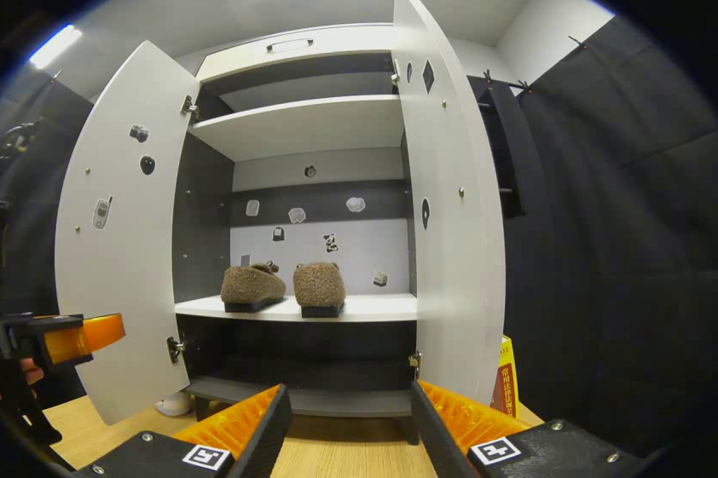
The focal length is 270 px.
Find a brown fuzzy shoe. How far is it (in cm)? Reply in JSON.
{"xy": [319, 282], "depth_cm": 38.8}
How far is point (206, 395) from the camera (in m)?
0.419
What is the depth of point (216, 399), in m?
0.416
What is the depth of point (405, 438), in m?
0.427
